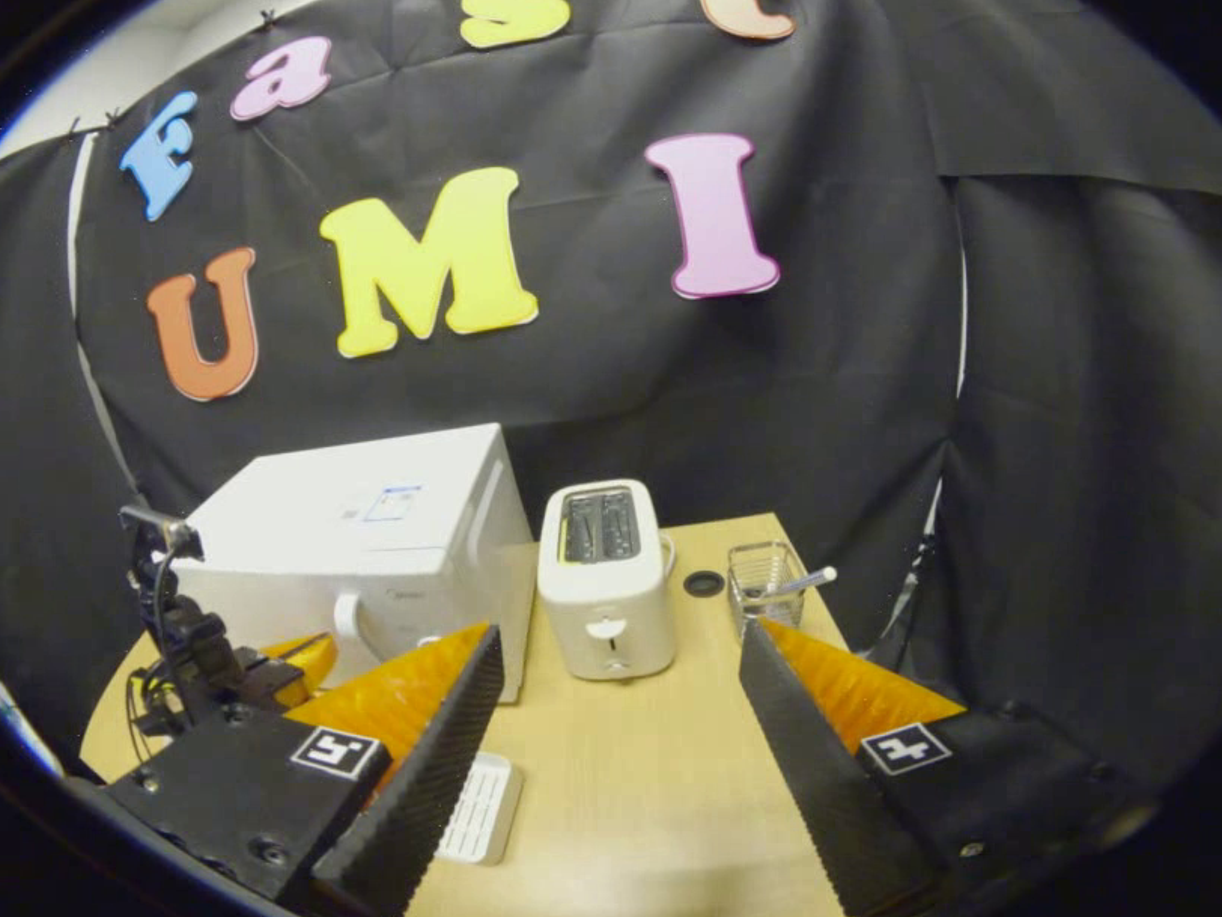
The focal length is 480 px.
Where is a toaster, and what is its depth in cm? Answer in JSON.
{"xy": [605, 600], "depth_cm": 42.3}
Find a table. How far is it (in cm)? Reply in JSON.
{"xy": [628, 795], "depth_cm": 33.5}
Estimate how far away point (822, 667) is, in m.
0.104
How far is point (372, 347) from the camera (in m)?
0.758
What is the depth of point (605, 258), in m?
0.708
